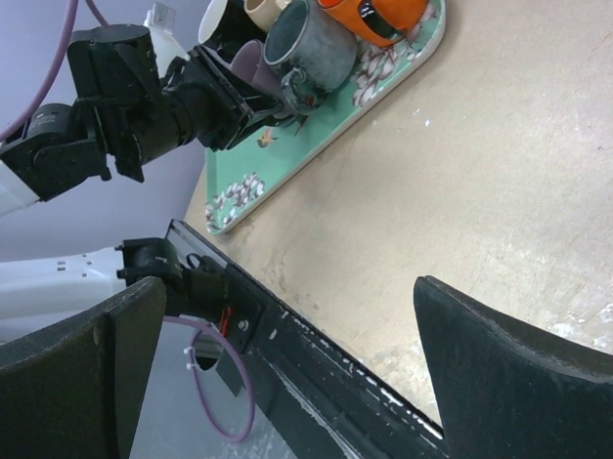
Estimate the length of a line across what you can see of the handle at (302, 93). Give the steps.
True size ≈ 5.2 cm
Edge pixels: (284, 75), (317, 108)
Size in the image = √((317 − 284)² + (108 − 75)²) = 47 px
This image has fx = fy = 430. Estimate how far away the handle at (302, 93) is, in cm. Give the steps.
Depth = focal length × true size / size in the image = 430 × 5.2 / 47 = 47.6 cm
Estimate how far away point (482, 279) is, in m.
0.321
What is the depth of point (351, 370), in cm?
39.3
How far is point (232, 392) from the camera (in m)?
0.527
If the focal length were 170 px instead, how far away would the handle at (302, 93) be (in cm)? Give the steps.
Depth = focal length × true size / size in the image = 170 × 5.2 / 47 = 18.8 cm
